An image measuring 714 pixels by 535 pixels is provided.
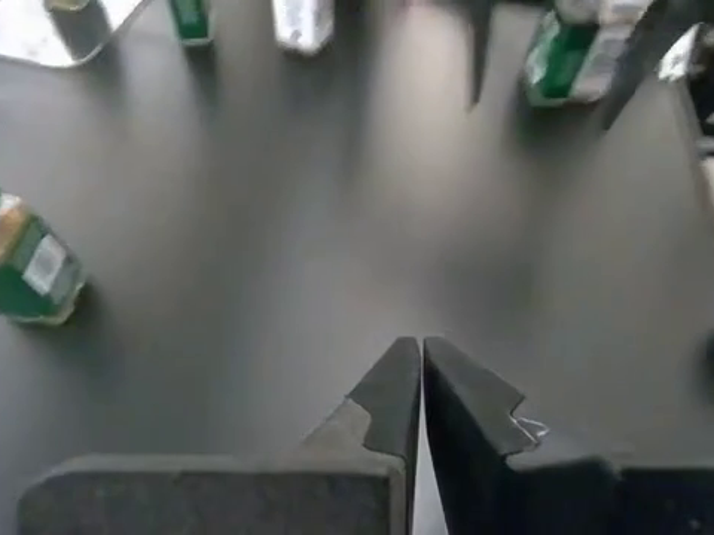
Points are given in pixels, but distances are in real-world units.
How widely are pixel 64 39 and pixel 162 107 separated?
139 millimetres

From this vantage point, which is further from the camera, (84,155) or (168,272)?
(84,155)

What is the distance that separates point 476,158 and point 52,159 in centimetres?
34.9

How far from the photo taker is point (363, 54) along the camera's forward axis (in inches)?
19.05

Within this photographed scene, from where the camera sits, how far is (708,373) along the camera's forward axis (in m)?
0.319

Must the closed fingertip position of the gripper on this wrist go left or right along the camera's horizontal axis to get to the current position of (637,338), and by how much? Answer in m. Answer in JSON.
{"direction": "right", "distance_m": 0.184}

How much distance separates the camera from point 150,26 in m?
0.492

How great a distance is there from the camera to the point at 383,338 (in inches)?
12.78

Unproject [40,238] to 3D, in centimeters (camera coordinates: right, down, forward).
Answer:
(-18.3, -1.7, 28.6)

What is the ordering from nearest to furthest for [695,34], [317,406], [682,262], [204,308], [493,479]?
[493,479] → [317,406] → [204,308] → [682,262] → [695,34]

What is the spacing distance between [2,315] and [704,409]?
0.468 metres

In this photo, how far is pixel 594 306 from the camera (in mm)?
343

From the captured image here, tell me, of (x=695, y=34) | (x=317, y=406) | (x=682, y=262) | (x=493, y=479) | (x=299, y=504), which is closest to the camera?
(x=299, y=504)

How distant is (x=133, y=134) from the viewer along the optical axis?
1.359 ft

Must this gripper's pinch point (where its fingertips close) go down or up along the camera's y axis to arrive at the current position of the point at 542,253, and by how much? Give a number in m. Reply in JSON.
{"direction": "up", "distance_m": 0.031}

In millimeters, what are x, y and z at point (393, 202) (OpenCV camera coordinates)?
(30, -52, 387)

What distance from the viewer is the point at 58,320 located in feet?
1.032

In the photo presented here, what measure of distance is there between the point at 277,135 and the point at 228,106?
59 millimetres

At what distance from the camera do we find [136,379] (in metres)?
0.304

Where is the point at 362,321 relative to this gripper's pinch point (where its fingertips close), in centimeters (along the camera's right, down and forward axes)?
(-1.1, 1.7, 22.2)

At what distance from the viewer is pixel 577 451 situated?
0.186 ft

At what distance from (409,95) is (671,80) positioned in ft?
0.930

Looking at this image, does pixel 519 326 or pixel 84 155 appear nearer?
pixel 519 326

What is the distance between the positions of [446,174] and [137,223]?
0.811 feet

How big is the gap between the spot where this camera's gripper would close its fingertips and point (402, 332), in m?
0.221

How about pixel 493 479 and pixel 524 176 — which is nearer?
pixel 493 479

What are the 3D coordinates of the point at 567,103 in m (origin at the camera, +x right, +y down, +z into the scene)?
(0.205, -0.160, 0.460)
